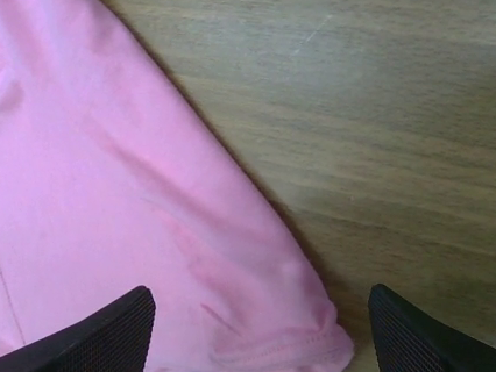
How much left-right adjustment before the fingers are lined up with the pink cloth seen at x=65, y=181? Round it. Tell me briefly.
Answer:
10 centimeters left, approximately.
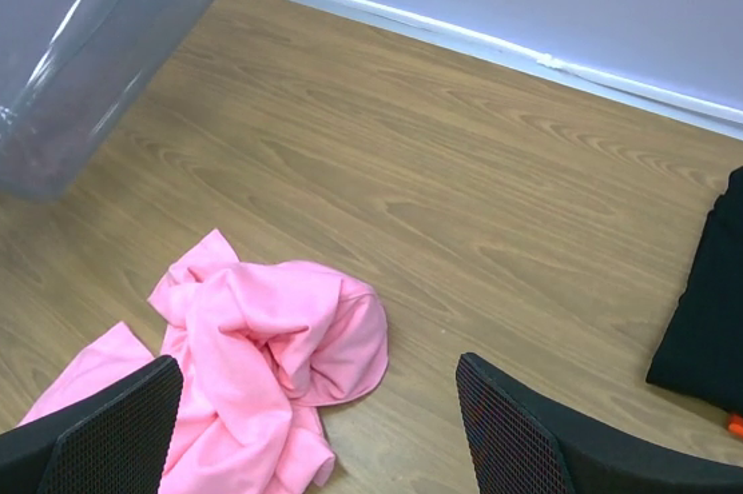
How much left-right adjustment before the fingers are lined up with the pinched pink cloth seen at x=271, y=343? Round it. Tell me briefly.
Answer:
4 centimeters left, approximately.
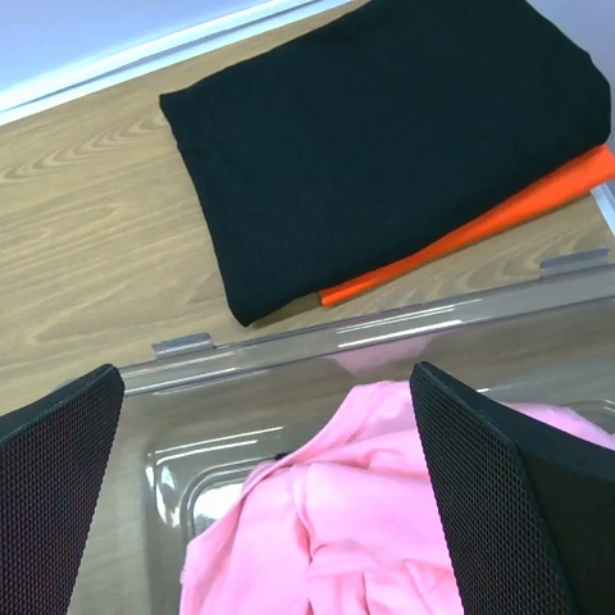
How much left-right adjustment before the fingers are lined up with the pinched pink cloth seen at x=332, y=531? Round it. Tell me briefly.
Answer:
3 centimeters right, approximately.
